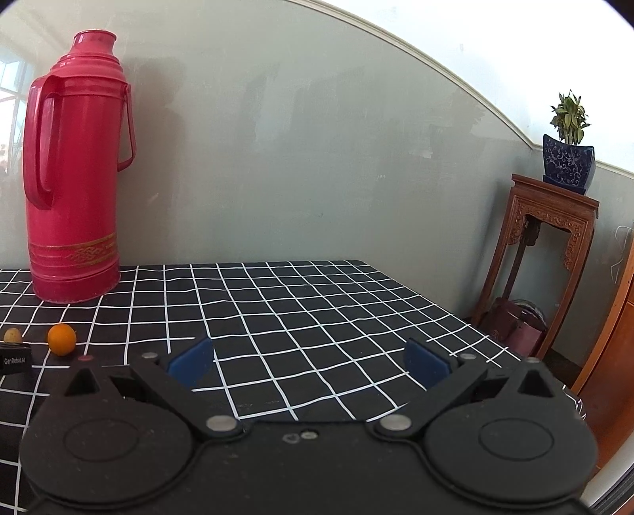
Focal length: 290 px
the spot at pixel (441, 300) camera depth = 0.906 m.
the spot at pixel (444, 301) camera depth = 0.920 m.
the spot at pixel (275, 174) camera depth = 0.511 m.
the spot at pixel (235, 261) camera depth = 0.532 m.
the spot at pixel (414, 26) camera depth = 0.521 m.
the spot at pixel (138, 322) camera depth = 0.291 m.
